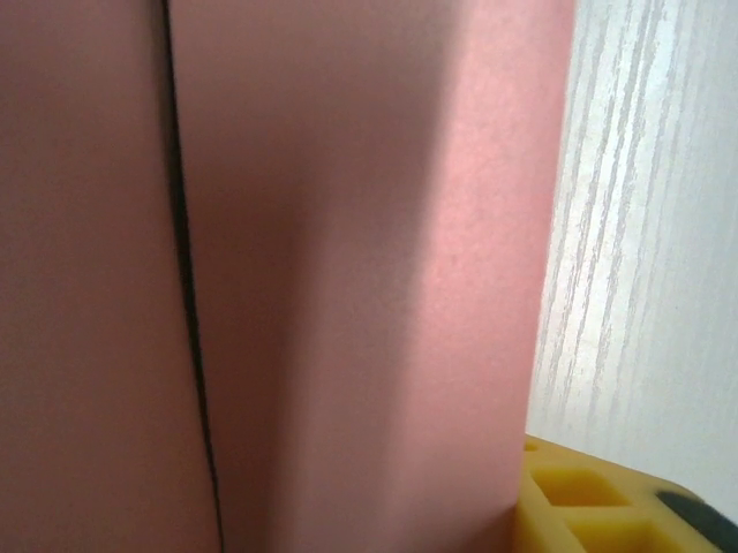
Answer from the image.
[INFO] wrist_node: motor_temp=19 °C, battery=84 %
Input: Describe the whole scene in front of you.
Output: Smooth pink surfaces fill most of the view, split by a thin dark line running from top to bottom. To the right is a pale surface with a streaky, wood-like grain. A yellow part with openings and a dark patch, probably one of your gripper fingers, shows in the bottom right corner.
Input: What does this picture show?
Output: It shows a close view of something smooth and pink with a dark line down it, beside a pale grained surface and a yellow gripper part.
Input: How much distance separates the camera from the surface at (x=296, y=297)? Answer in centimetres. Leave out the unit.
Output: 5.6
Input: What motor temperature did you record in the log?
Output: The motor temperature was 19 °C.
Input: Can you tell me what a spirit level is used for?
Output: It is used to check whether a surface is level or upright.
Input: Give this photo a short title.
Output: Close-up of a pink object by a pale grained surface.
